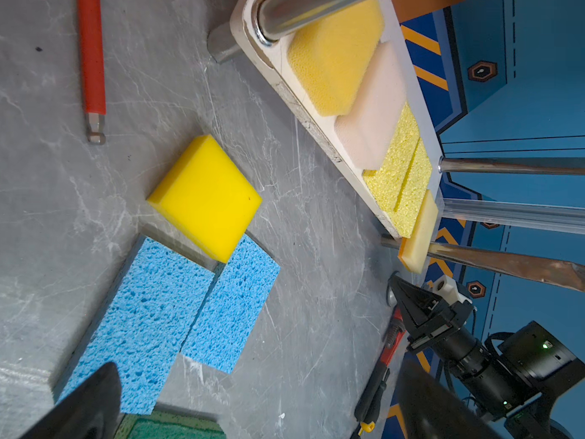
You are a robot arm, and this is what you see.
> Quick one: point <228, 178> nearer the lens than point <97, 252>?
1: No 2: Yes
1
> Quick one: point <280, 53> nearer the lens than point <547, 298>?
1: No 2: Yes
2
> Quick one: point <517, 101> nearer the lens than point <349, 189>?
1: Yes 2: No
2
> From this vantage point, how far off is point <281, 233>?
1: 1434mm 2: 174mm 3: 352mm 4: 711mm
3
> How long would a straight line from point <281, 233> to point <547, 298> be?
1: 758mm 2: 1626mm
1
> How far is point <280, 53> away from point <97, 252>?
1: 45mm 2: 95mm 3: 422mm 4: 200mm
4
> Length of the straight line joining point <517, 101> and point <349, 189>?
1: 391mm 2: 778mm
1
